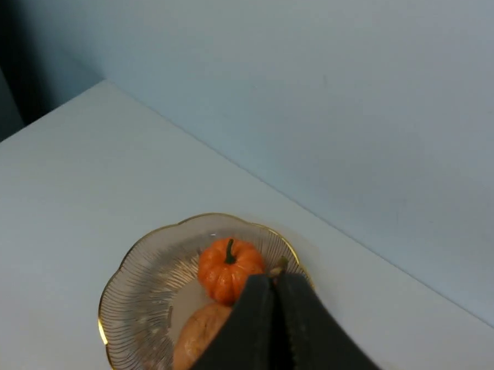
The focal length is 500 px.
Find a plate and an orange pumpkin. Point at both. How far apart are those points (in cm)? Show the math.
Plate: at (154, 294), depth ~ 62.8 cm
Orange pumpkin: at (230, 260), depth ~ 61.0 cm
Offset across the image ~ 10.7 cm
Depth offset = 62.8 - 61.0 = 1.8 cm
Total distance = sqrt(offset across the image**2 + depth offset**2) = sqrt(10.7**2 + 1.8**2) = 10.9 cm
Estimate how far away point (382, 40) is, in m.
0.466
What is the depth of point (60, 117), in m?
0.914
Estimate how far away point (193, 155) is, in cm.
82.8
